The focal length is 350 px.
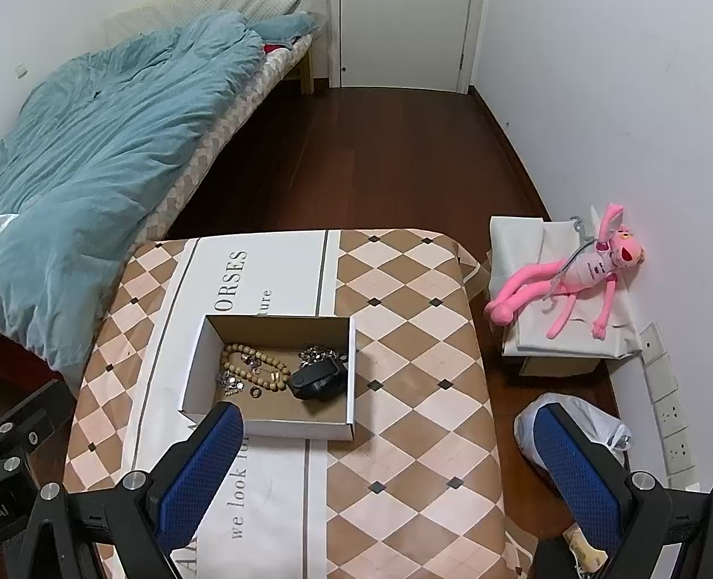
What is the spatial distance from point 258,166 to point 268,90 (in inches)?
15.44

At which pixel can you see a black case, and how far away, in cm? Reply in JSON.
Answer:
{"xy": [317, 379], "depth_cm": 35.1}

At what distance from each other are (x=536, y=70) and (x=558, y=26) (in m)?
0.264

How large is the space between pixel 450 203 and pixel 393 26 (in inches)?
53.94

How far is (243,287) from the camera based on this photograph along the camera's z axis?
49.7 cm

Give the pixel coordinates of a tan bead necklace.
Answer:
(254, 365)

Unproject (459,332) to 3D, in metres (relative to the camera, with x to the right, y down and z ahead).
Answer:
(0.133, 0.055, 0.441)

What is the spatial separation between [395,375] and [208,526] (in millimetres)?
287

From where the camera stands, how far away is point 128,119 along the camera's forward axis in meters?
0.663

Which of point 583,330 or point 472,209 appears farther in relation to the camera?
point 472,209

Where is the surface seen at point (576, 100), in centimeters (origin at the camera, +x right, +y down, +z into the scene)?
(68.7, -62.6, 84.4)

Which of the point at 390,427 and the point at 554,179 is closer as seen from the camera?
the point at 390,427

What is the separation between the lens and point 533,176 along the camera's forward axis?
4.157ft

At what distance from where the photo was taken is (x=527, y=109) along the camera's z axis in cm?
124.5

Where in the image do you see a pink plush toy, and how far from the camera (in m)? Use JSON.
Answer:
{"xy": [577, 271], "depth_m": 0.737}

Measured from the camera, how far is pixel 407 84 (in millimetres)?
2064

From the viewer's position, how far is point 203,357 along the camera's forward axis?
372mm

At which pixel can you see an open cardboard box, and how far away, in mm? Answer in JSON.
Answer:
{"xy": [194, 367], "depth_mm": 349}

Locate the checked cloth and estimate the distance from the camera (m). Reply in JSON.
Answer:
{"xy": [419, 430], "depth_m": 0.365}

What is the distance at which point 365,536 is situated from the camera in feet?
0.964

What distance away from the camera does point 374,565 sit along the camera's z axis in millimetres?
273

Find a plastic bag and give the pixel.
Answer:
(588, 430)

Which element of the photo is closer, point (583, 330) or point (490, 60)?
point (583, 330)
